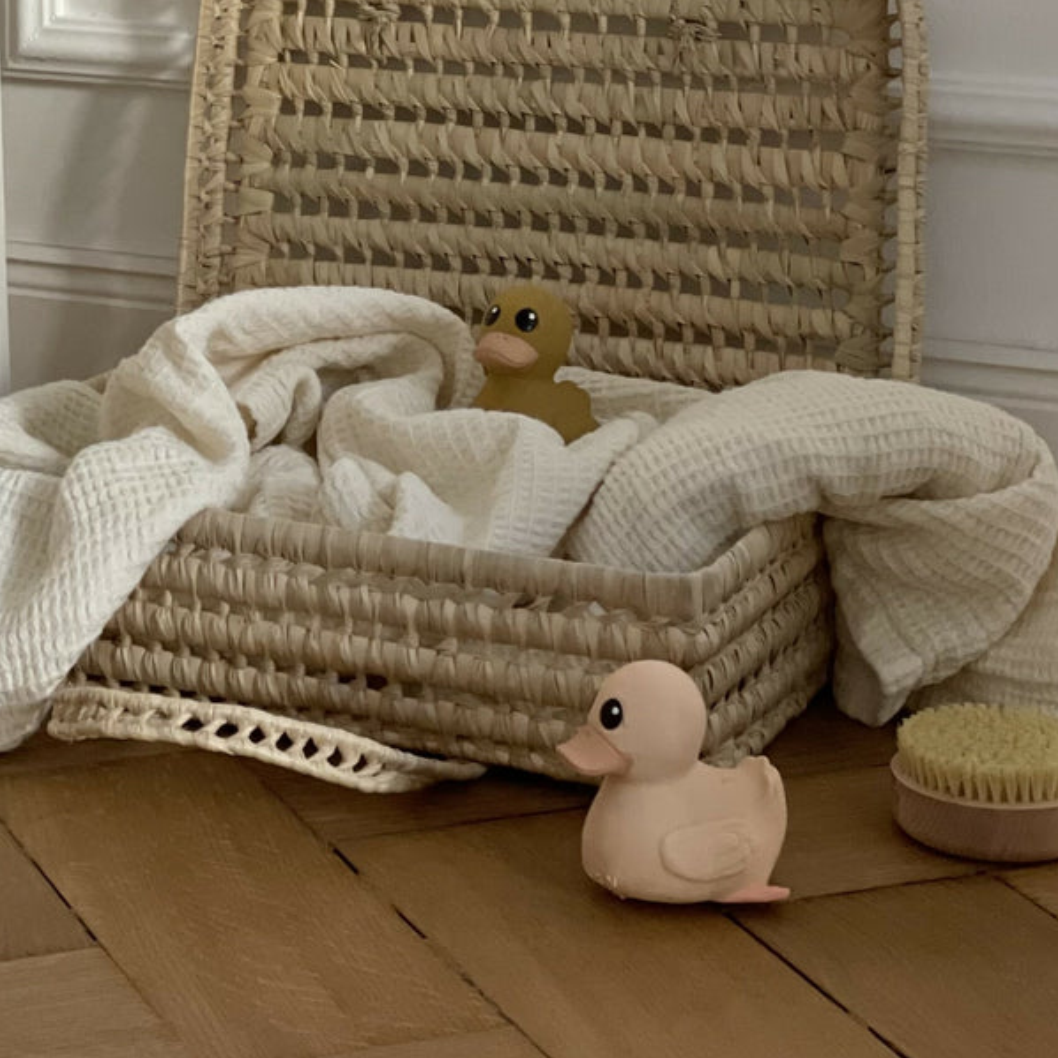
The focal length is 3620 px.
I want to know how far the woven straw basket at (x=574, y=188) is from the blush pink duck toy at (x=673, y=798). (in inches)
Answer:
16.5 in
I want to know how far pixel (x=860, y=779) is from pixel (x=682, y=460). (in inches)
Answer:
5.9 in
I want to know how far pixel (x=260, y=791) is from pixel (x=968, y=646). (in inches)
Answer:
12.0 in
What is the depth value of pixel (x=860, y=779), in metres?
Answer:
1.487 m
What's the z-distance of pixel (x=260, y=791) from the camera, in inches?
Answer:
58.0 in
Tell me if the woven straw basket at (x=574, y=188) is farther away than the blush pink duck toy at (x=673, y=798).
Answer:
Yes
